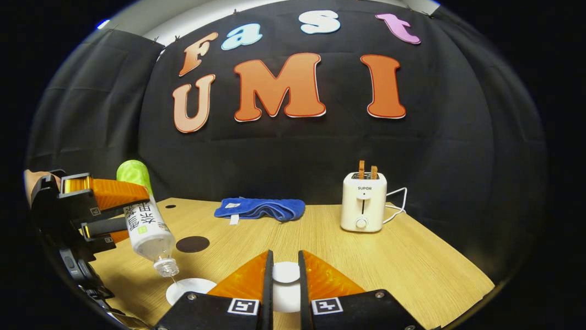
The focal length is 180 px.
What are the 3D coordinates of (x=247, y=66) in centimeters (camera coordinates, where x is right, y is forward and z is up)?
(-18.3, 61.8, 47.8)

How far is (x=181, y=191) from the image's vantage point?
2.443 ft

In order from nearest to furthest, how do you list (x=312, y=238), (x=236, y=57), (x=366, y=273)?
(x=366, y=273) → (x=312, y=238) → (x=236, y=57)

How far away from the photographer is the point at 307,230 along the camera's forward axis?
0.446 metres

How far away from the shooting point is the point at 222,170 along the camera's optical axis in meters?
0.694

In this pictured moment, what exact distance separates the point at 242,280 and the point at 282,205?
1.474 feet

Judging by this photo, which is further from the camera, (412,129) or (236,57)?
(236,57)

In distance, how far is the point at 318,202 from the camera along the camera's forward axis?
0.639m

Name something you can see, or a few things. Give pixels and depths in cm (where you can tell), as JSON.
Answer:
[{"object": "tilted bottle", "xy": [146, 225]}, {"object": "cream toaster", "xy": [364, 201], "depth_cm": 38.2}, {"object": "wooden table", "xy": [414, 258], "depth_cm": 24.0}, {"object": "white teacup lid", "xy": [286, 280], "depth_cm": 9.8}, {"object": "dark round coaster", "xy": [192, 244], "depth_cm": 35.0}, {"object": "folded blue cloth", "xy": [259, 208], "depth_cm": 55.5}]

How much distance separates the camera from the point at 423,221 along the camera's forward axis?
20.32 inches

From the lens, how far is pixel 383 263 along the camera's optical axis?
0.253m

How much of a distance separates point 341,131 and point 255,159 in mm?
337

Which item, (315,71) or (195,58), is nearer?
(315,71)

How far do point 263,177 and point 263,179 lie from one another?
0.010m

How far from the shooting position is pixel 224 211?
58.0 centimetres

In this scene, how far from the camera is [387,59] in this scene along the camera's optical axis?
479 millimetres

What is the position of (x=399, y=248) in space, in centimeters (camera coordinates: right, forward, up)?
(23.8, 29.1, -20.2)

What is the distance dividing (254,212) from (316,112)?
43.7 cm
